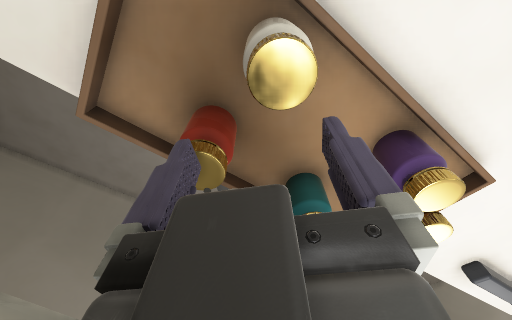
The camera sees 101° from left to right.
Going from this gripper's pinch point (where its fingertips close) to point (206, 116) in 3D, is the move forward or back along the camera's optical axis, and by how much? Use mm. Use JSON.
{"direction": "forward", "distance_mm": 61}

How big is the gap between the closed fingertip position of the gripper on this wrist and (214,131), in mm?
61

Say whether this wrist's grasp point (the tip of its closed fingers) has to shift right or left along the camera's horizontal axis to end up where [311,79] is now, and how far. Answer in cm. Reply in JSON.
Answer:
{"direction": "right", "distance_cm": 3.6}

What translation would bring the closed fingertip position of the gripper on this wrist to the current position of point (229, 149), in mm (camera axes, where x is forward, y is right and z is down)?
(53, -27, 1)

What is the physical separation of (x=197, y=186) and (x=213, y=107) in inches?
3.59

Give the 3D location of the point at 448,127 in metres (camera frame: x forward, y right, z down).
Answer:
(0.269, 0.244, -0.041)

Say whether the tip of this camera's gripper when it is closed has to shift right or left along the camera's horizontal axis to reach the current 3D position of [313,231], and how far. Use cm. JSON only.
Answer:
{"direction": "right", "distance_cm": 1.7}

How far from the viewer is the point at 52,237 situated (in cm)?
104.6

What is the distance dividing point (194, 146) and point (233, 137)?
0.054 meters

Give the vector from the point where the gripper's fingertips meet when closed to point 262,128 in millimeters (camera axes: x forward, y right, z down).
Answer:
(106, 7, -28)

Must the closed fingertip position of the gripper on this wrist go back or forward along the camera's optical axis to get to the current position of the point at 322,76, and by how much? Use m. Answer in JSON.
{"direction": "forward", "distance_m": 0.068}

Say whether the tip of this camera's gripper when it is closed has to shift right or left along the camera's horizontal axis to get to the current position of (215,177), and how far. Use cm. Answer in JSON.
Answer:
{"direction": "left", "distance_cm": 3.8}

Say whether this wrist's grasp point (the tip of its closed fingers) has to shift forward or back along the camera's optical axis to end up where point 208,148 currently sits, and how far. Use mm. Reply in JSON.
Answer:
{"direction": "forward", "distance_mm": 27}

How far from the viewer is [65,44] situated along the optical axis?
21.3 centimetres

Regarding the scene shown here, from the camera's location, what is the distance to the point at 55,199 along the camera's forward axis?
3.799 ft

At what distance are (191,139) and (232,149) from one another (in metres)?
0.041

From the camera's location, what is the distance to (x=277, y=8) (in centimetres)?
19.0

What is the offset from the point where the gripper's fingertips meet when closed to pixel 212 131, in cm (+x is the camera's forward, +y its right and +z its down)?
(4.3, -4.2, -1.5)

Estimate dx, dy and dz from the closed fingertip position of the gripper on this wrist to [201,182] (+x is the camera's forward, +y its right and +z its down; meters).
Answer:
(0.041, -0.052, 0.033)

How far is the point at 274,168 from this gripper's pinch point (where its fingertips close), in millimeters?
149
